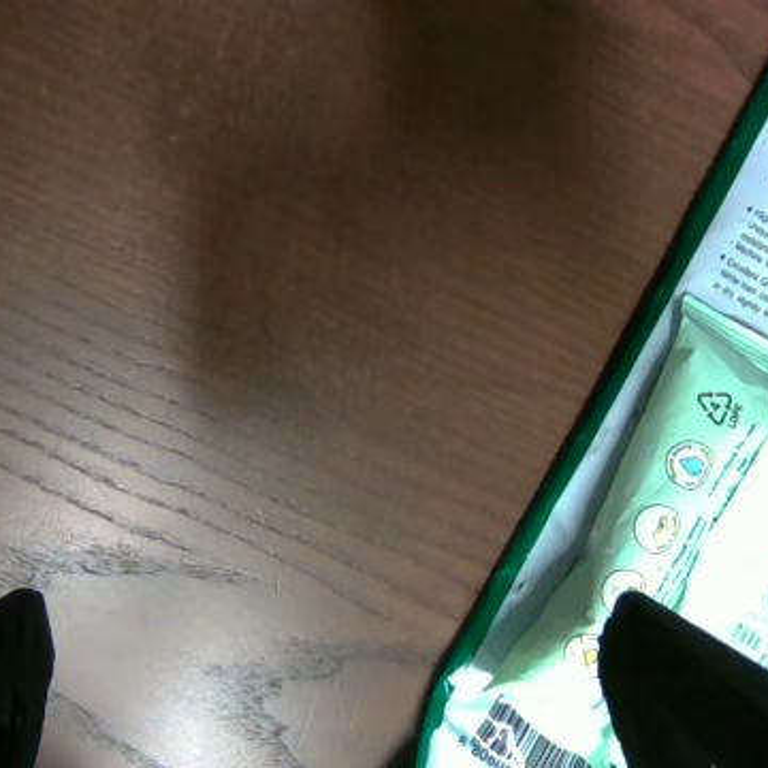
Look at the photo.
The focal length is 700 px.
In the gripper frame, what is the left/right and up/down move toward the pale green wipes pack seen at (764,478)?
0.119 m to the right; 0.031 m down
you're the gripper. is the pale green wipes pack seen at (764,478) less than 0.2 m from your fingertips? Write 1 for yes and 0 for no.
1
